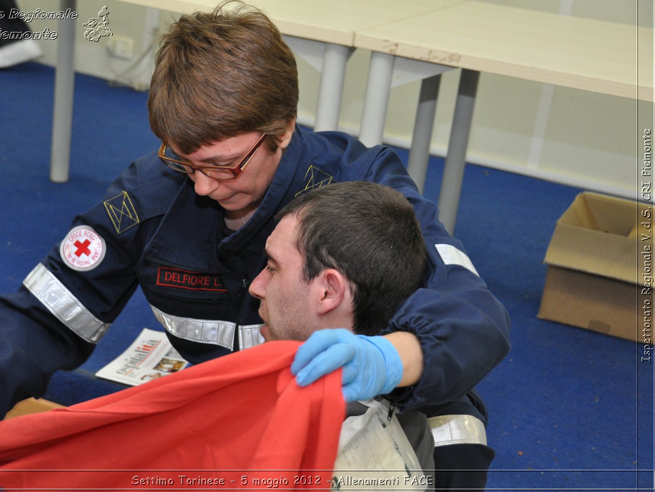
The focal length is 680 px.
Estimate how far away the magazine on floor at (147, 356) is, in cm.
201.6
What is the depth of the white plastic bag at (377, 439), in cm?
94.0
